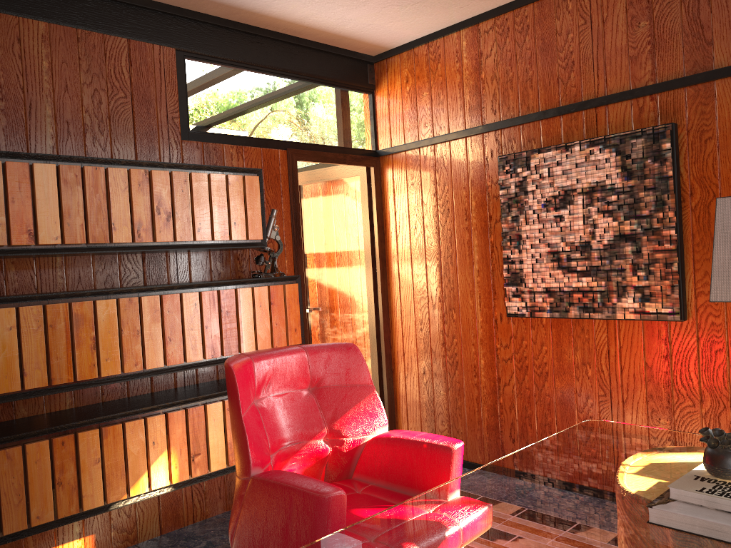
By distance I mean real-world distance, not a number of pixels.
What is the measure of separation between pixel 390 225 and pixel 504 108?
3.49ft

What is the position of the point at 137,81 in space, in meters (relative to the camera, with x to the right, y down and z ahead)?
(-1.09, -0.92, 3.02)

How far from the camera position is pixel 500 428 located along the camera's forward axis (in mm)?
3563

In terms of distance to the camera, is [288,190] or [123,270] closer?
[123,270]

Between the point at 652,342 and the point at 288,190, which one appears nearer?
the point at 652,342

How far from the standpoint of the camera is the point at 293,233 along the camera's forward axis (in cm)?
363

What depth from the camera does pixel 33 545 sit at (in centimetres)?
265

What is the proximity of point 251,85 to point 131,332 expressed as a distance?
1.58m

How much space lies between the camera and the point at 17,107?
2.66 meters

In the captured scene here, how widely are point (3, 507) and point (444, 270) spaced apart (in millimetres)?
2484

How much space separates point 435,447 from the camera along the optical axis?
6.70ft

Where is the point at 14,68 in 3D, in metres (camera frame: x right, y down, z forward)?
(-1.47, -0.86, 2.65)

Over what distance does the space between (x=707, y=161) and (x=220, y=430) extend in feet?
8.07

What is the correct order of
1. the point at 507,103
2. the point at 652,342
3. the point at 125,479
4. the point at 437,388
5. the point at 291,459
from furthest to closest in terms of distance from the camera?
the point at 437,388, the point at 507,103, the point at 652,342, the point at 125,479, the point at 291,459

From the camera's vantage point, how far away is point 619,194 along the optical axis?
9.65 ft

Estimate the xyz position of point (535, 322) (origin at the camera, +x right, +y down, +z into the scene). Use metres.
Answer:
(0.90, 0.26, 3.36)

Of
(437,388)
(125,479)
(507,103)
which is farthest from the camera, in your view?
(437,388)

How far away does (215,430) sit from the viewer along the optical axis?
9.52 ft

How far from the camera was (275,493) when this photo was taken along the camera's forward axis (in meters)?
1.78

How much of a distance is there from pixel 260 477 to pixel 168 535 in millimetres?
1500

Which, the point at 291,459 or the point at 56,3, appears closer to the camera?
the point at 291,459

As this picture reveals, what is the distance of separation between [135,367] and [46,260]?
2.00 ft

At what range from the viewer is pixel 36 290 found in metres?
2.69
